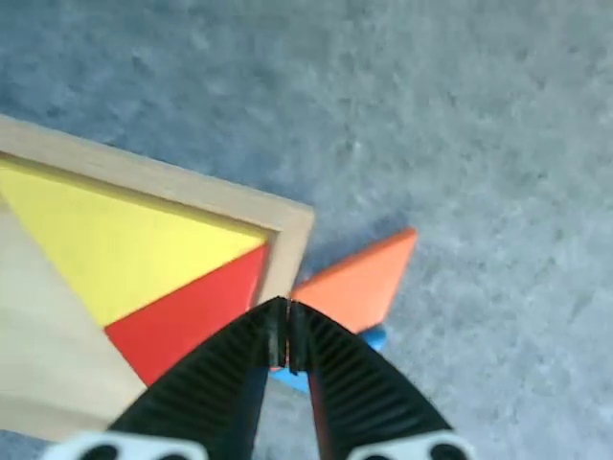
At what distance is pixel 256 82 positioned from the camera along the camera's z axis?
0.14 meters

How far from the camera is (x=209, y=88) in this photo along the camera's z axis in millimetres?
142

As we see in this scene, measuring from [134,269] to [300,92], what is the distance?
3.25 inches

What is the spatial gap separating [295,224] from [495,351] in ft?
0.31

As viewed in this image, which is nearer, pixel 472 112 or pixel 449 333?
pixel 472 112

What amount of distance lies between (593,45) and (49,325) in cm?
21.6

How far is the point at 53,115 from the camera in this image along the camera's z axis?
14.4cm

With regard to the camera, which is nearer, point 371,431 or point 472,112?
point 371,431

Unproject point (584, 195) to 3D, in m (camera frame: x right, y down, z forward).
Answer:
(0.095, -0.012, 0.154)

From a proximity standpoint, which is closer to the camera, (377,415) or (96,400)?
(377,415)

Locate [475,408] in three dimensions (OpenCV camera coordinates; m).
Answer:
(0.065, 0.073, 0.179)

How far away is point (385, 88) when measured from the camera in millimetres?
143

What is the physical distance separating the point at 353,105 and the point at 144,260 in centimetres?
8.8

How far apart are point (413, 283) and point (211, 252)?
2.96 inches

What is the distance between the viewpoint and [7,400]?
0.17 m

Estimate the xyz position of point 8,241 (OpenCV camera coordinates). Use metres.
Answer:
(-0.111, 0.004, 0.155)

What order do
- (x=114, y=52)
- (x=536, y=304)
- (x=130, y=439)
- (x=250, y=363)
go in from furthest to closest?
(x=536, y=304) > (x=114, y=52) > (x=250, y=363) > (x=130, y=439)

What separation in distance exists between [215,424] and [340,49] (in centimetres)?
11.5

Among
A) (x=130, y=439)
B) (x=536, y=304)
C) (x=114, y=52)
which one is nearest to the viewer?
(x=130, y=439)

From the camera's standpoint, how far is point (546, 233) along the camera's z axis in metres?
0.16

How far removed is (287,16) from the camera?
137 millimetres

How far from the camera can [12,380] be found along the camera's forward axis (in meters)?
0.17

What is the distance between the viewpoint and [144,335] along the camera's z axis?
0.514 feet
